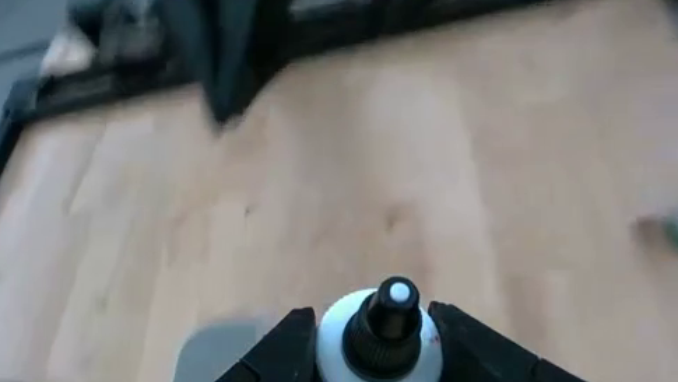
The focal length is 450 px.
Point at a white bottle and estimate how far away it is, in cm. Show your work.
Pixel: (375, 360)
Endpoints: (320, 375), (437, 381)
Size in pixels = sqrt((437 - 320)**2 + (381 - 375)**2) = 117 px
Actual size ~ 2.3 cm
Distance = focal length * actual size / size in pixels = 450 * 2.3 / 117 = 8.8 cm
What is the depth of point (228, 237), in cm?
40.1
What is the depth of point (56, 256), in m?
0.445
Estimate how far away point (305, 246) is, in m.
0.373
